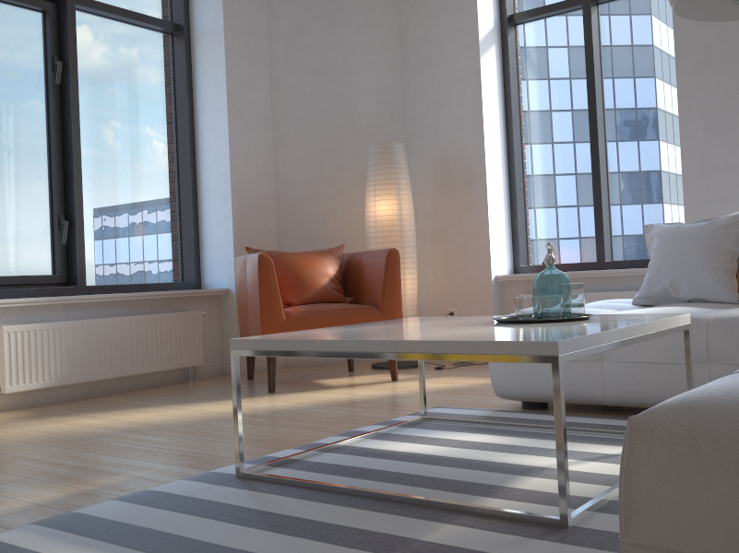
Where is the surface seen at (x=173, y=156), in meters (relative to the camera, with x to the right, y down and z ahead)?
(-1.40, -0.86, 5.78)

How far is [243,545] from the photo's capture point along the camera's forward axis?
1.89 m

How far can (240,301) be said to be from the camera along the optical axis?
5071 mm

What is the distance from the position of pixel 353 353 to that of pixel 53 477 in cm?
120

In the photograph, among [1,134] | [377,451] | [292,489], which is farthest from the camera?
[1,134]

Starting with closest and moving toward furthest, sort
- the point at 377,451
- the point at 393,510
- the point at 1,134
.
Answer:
the point at 393,510 < the point at 377,451 < the point at 1,134

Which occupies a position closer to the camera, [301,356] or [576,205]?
[301,356]

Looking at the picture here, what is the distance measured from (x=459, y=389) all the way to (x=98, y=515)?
2.54 m

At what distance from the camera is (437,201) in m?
5.95

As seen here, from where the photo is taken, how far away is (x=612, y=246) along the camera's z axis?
5.68 meters

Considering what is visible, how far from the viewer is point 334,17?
603cm

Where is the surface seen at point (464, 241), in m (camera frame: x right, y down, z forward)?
(0.67, -0.25, 5.83)

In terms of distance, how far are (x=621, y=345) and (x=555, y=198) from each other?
3791mm

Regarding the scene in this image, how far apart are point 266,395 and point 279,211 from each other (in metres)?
1.84

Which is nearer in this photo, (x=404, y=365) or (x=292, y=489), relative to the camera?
(x=292, y=489)

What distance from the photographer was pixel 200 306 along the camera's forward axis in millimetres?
5520

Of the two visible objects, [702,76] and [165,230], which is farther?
[165,230]

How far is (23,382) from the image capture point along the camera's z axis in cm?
434

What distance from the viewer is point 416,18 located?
6016 mm

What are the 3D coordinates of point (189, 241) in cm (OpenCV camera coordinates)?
(-128, -25, 576)

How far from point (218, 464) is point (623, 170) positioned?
385cm

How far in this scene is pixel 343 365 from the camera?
19.5ft

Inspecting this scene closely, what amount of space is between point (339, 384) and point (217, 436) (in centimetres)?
156
